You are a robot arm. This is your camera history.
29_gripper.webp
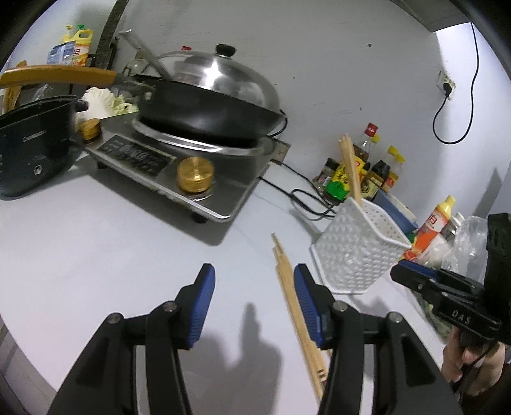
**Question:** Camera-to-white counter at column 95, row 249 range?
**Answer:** Roughly 170 millimetres.

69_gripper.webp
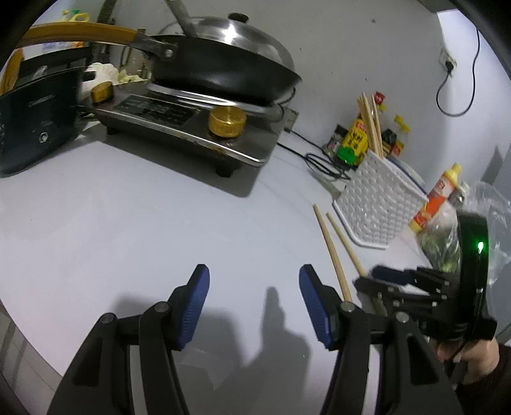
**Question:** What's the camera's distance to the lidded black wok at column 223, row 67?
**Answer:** Roughly 204 millimetres.

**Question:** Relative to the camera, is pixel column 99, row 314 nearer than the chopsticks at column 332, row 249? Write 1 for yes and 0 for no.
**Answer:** 1

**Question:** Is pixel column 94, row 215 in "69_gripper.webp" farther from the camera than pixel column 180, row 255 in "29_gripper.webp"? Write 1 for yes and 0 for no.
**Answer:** 0

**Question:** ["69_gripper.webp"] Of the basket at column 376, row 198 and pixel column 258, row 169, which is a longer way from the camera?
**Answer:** Pixel column 258, row 169.

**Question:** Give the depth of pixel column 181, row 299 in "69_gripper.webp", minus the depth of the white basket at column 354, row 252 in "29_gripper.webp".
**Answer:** -143 millimetres.

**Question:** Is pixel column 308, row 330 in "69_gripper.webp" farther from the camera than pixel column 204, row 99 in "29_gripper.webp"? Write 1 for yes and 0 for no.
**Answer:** 0

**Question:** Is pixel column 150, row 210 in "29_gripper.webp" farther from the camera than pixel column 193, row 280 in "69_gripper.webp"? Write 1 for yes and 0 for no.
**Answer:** 1

